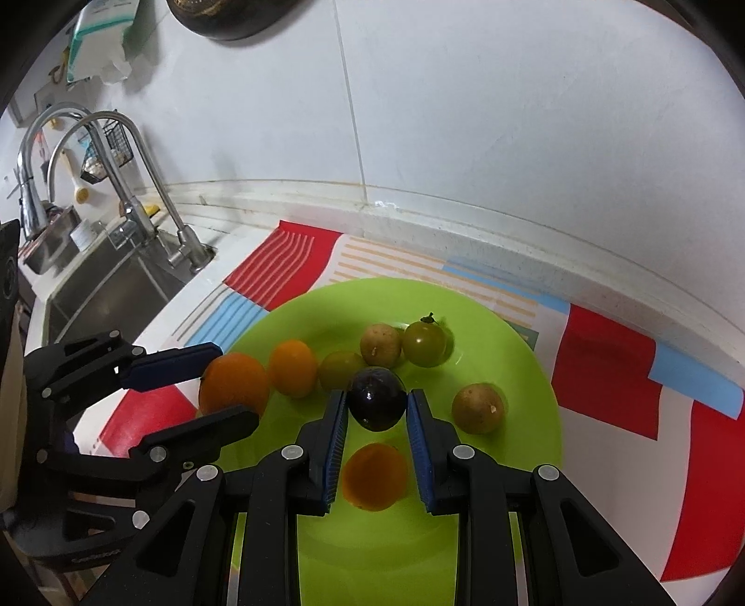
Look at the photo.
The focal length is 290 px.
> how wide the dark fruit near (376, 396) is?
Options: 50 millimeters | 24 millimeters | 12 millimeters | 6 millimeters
24 millimeters
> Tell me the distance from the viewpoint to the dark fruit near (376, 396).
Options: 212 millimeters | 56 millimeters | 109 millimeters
109 millimeters
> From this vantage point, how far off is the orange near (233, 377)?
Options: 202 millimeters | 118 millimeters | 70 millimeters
118 millimeters
